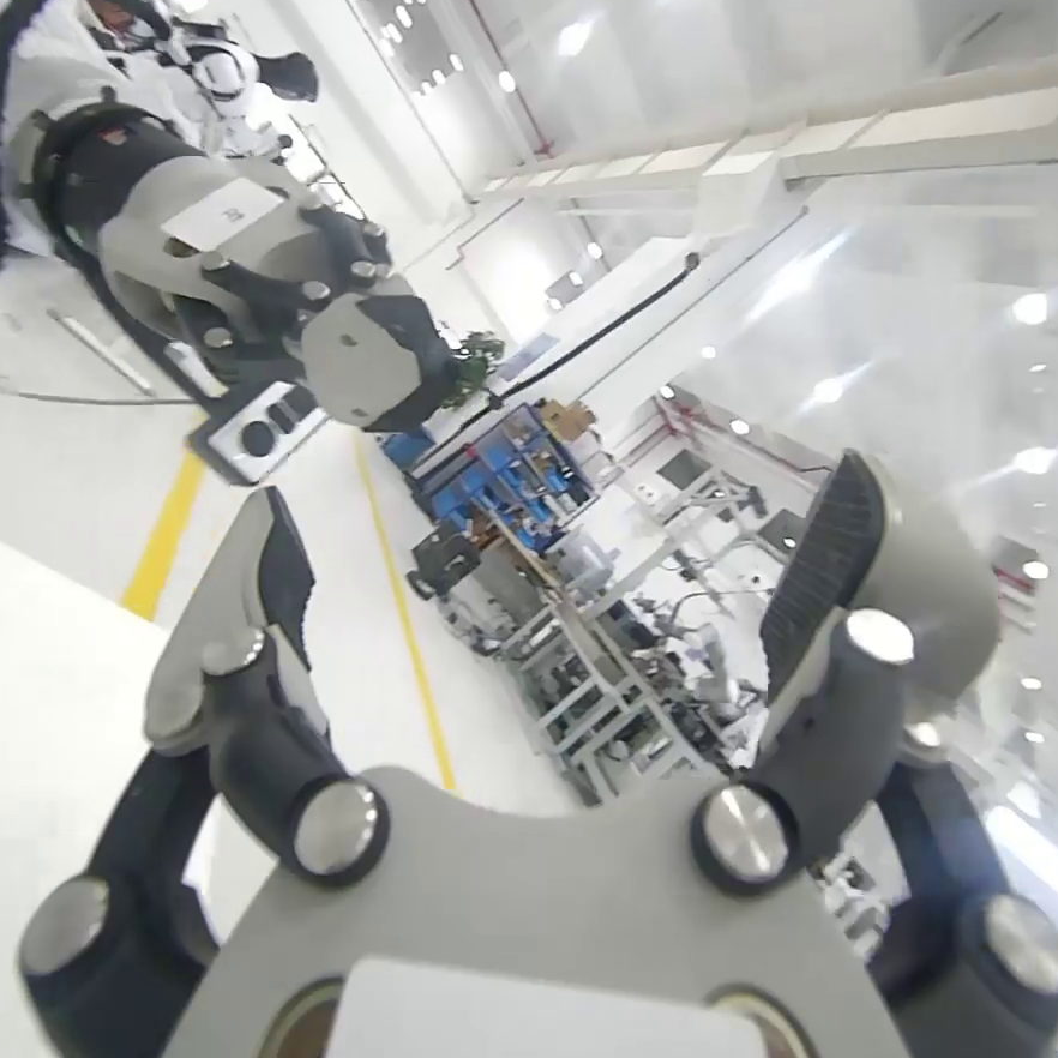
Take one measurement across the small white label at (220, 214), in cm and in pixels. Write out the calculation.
Actual size: about 3.7 cm
Endpoints: (181, 240), (262, 188)
Size in the image = sqrt((262 - 181)^2 + (240 - 188)^2) = 96 px
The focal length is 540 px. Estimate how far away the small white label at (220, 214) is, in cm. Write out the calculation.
Distance from the camera = focal length * actual size / size in the image = 540 * 3.7 / 96 = 20.8 cm
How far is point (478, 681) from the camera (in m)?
3.47
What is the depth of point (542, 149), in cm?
1092.7
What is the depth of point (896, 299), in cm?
747.9
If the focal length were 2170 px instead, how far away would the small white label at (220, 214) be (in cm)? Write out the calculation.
Distance from the camera = focal length * actual size / size in the image = 2170 * 3.7 / 96 = 83.6 cm
